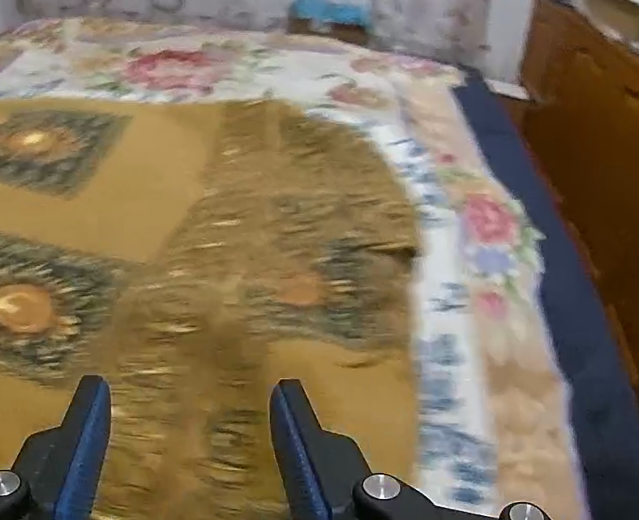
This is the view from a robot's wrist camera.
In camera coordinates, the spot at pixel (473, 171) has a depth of 93.7cm.
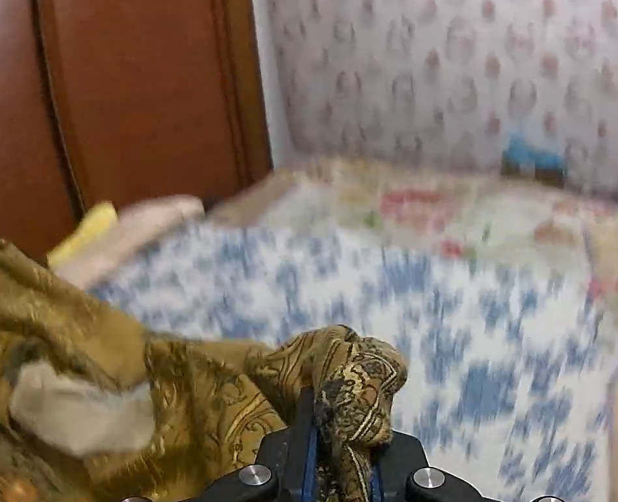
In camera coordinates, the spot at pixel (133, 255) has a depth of 53.8cm.
